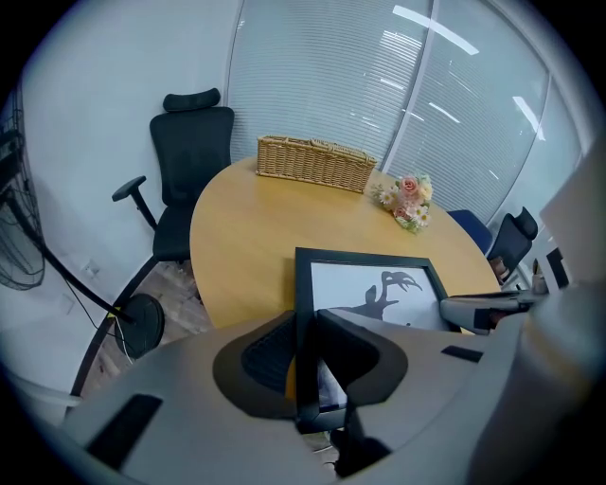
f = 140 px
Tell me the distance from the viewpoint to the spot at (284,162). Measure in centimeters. 31.3 cm.
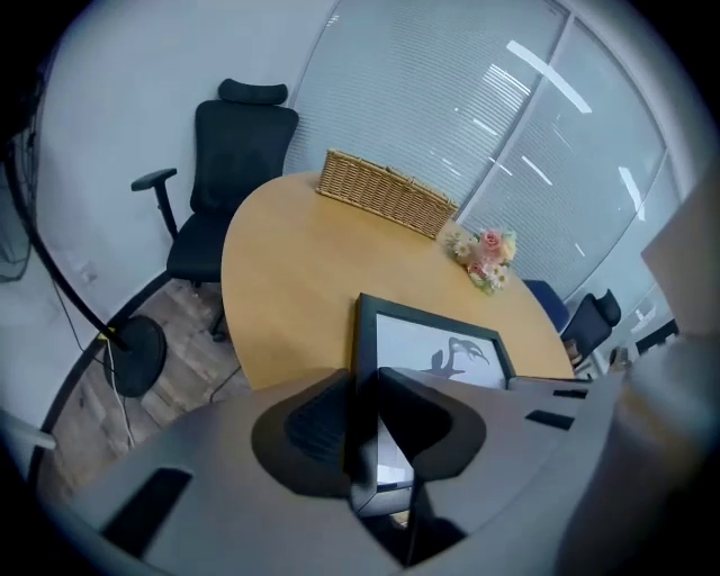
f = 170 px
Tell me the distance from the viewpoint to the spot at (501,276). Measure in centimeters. 27.2 cm.
